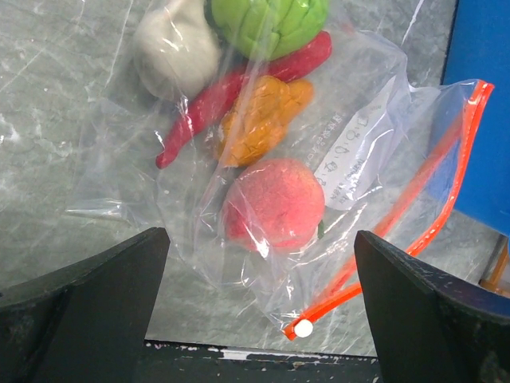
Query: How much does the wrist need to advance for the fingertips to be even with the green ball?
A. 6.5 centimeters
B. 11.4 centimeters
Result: B
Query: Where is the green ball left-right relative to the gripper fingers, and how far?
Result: 0.2 centimeters right
